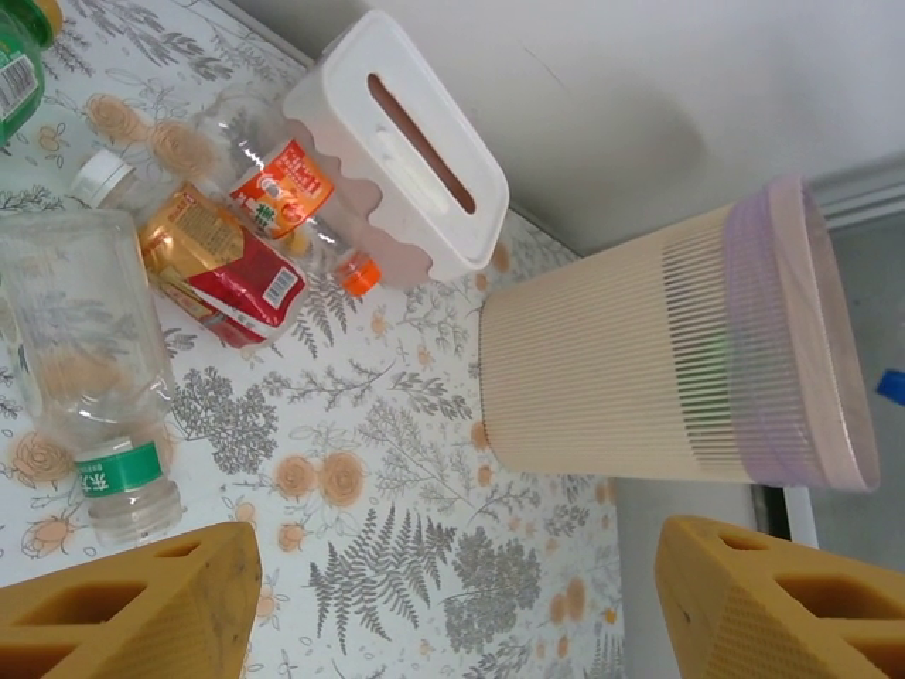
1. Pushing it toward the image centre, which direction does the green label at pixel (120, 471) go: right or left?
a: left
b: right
b
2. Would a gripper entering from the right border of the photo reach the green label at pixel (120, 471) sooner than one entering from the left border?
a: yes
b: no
b
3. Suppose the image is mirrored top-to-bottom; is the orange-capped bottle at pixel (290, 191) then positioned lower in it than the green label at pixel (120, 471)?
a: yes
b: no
a
